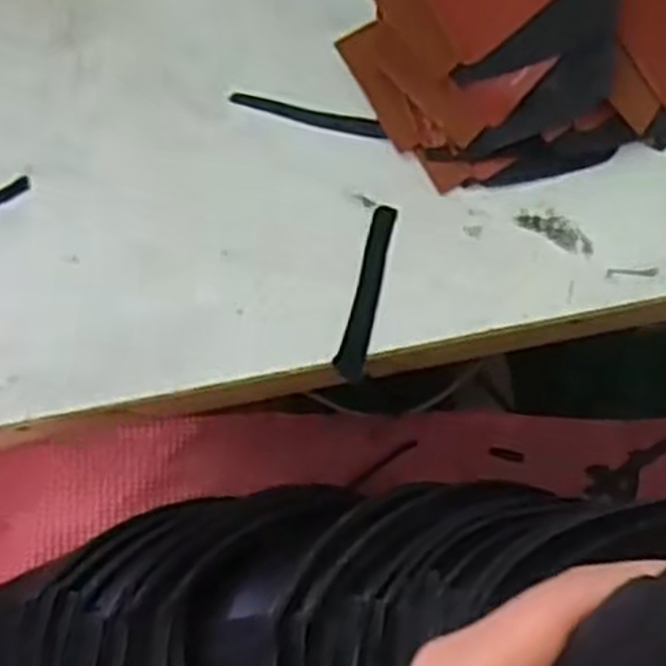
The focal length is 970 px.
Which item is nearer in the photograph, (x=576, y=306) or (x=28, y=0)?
(x=576, y=306)

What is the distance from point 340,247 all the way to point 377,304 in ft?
0.08

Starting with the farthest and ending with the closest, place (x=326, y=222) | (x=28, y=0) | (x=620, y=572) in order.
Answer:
(x=28, y=0), (x=326, y=222), (x=620, y=572)

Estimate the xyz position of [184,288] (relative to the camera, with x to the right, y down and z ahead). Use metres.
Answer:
(-0.052, -0.016, 0.357)

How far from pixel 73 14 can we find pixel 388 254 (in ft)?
0.52

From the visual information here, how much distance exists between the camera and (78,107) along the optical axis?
0.38m

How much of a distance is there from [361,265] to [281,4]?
11.0cm

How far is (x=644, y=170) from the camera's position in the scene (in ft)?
1.13

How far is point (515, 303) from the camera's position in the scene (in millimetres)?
341

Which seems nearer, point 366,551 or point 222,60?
point 366,551

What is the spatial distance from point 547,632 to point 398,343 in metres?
0.14

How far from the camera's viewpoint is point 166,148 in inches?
14.59

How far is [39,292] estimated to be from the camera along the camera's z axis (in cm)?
36.3

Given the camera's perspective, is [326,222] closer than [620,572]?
No

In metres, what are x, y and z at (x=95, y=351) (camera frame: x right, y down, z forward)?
(-0.083, 0.007, 0.356)

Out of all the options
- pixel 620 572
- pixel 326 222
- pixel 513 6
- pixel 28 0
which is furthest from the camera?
pixel 28 0

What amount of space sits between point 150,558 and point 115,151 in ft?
0.49

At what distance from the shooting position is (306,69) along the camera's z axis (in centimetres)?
37.3

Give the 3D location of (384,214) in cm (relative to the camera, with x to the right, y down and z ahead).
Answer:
(1.9, -4.3, 35.4)

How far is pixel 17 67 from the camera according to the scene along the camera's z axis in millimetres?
389

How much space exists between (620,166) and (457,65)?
7.0 centimetres

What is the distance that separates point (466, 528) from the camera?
348 millimetres

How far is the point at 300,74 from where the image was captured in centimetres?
37.3
